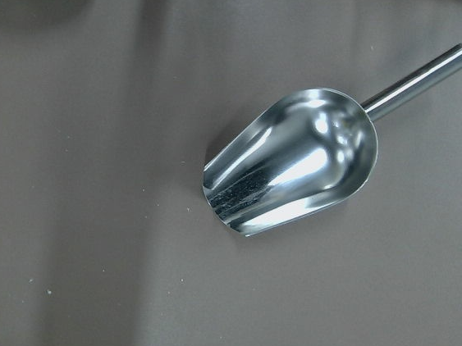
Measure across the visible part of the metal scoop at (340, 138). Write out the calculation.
True size ≈ 8.8 cm
Edge pixels: (320, 88), (360, 187)
Apparent size = sqrt((360 - 320)^2 + (187 - 88)^2) = 107 px
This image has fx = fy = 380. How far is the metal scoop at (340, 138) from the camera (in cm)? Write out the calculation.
Depth = focal length * true size / apparent size = 380 * 8.8 / 107 = 31.3 cm
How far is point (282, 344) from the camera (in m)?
0.34
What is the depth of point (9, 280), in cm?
33.9
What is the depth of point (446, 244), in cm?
34.5
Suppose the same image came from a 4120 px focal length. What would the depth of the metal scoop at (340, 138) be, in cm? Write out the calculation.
Depth = focal length * true size / apparent size = 4120 * 8.8 / 107 = 338.8 cm
